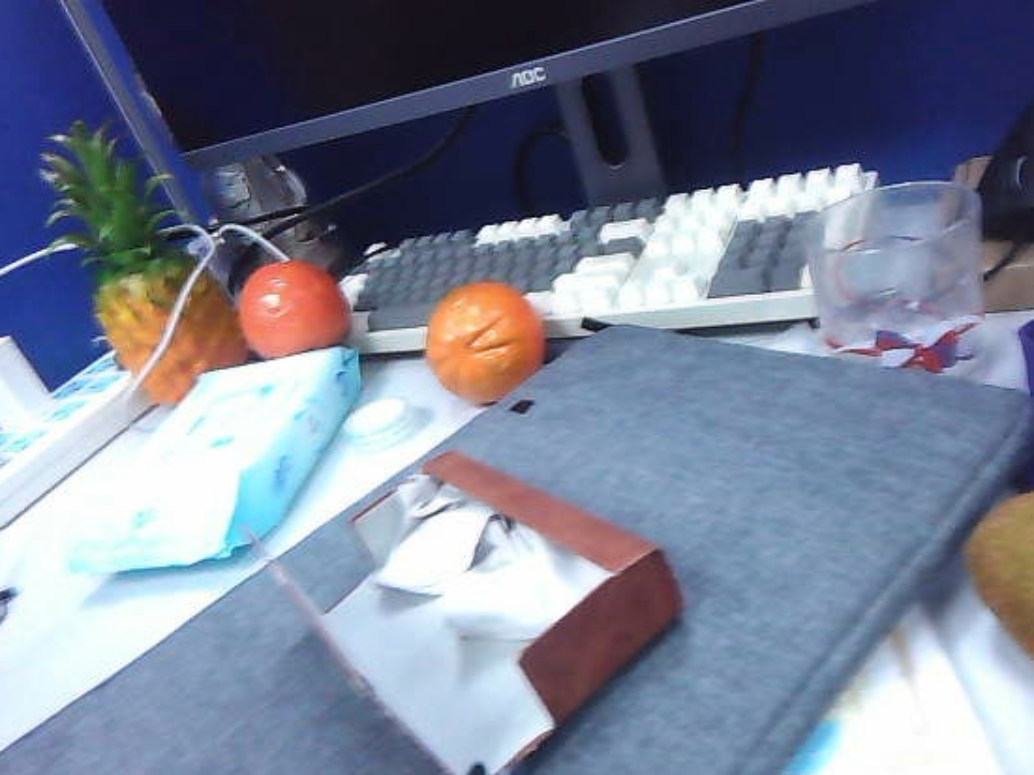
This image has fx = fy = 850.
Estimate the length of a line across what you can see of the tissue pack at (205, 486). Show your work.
Actual size ~ 20.5 cm
Endpoints: (129, 570), (331, 347)
Apparent size = sqrt((331 - 129)**2 + (570 - 347)**2) = 301 px
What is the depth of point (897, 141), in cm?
59.3
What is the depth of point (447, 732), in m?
0.295
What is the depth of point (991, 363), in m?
0.434
